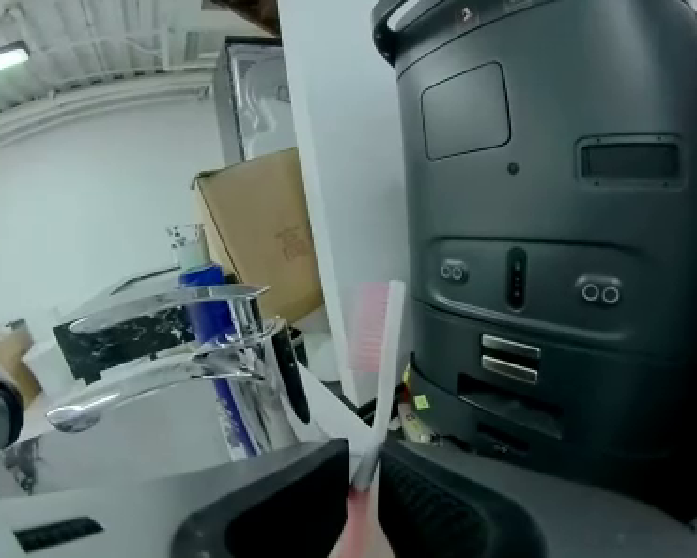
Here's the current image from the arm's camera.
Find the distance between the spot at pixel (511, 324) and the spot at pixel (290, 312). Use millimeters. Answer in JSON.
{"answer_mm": 589}
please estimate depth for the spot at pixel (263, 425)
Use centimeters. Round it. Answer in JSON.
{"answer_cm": 16}
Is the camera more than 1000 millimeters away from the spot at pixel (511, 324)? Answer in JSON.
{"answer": false}
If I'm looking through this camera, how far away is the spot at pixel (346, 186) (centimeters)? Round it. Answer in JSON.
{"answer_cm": 68}
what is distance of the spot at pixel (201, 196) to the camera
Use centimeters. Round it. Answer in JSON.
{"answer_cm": 67}
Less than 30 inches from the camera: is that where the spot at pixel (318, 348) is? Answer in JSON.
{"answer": false}
